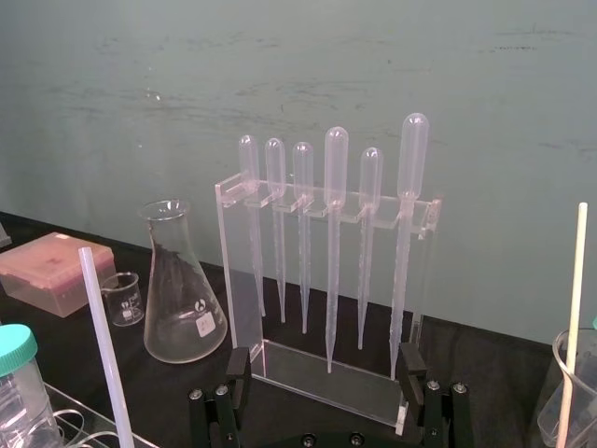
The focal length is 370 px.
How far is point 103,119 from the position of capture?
89.2 cm

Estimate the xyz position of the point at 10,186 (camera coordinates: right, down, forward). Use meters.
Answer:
(-0.965, -0.145, 1.204)

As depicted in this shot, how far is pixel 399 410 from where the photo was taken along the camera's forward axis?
0.963 feet

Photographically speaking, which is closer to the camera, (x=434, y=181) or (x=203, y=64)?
(x=434, y=181)

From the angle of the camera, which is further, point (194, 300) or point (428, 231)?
point (194, 300)

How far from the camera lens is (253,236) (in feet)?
0.964

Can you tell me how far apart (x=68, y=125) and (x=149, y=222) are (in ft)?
2.757

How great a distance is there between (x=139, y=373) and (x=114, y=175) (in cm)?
75.3

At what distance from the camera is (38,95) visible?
960 mm

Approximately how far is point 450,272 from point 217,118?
542 millimetres

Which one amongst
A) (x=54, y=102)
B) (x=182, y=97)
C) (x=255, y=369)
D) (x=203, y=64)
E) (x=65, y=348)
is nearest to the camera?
(x=255, y=369)

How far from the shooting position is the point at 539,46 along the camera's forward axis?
48.6 centimetres

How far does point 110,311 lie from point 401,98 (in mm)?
512

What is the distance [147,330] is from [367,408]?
0.223 metres

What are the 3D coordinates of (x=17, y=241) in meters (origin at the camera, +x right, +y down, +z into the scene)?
(-0.474, 0.019, 0.605)

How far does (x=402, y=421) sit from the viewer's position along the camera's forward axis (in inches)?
11.29

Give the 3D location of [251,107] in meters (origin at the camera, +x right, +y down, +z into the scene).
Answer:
(-0.098, -0.235, 0.706)

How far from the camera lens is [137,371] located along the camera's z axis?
1.156 ft

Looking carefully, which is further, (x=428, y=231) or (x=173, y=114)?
(x=173, y=114)

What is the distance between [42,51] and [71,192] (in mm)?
378

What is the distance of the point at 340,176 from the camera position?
0.766 ft

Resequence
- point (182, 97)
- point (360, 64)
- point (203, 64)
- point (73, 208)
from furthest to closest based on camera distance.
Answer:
1. point (73, 208)
2. point (182, 97)
3. point (203, 64)
4. point (360, 64)

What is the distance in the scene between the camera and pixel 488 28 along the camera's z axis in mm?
502
